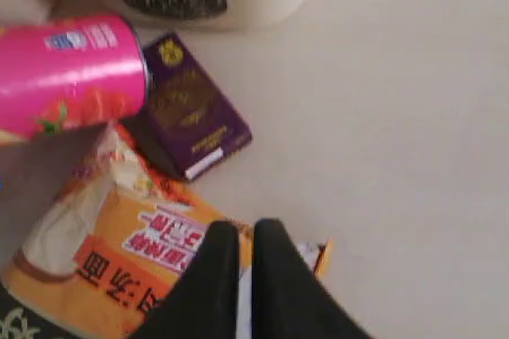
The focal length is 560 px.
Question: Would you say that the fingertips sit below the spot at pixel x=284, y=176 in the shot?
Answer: yes

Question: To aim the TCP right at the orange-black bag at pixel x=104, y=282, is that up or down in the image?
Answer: down

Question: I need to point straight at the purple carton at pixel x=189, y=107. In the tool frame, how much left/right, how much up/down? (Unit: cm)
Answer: left: 3.4 cm, down: 4.7 cm

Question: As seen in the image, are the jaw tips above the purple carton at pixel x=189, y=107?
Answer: no

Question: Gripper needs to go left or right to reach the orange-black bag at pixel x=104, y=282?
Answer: left

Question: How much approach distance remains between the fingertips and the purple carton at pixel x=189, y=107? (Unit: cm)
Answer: 22.2 cm

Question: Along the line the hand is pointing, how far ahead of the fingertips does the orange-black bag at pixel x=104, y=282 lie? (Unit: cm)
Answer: 14.6 cm

